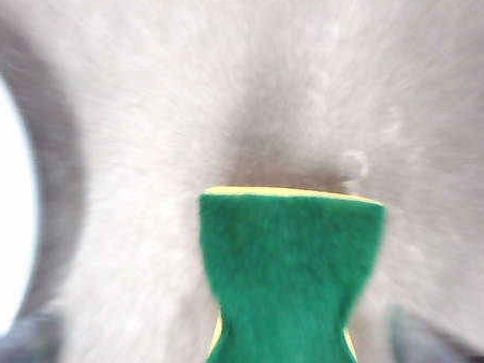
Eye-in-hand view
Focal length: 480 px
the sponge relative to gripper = right by 21 millimetres, up by 2 millimetres, forward by 36 millimetres
